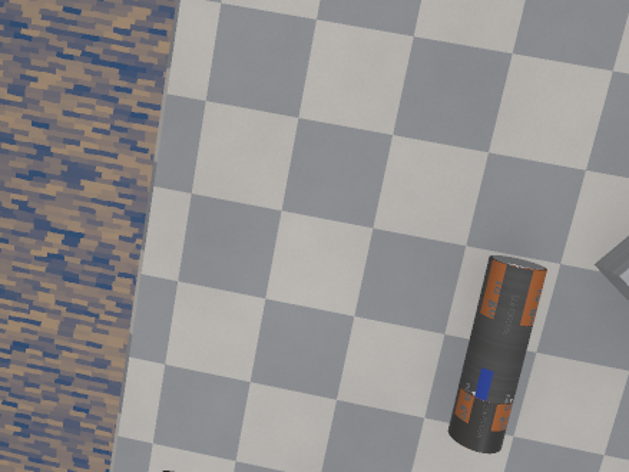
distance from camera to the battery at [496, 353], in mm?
About 187 millimetres.
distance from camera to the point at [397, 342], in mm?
About 205 millimetres.
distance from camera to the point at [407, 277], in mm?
About 201 millimetres.
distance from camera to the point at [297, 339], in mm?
About 206 millimetres.
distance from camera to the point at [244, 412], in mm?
About 211 millimetres.
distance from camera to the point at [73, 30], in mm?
About 985 millimetres.
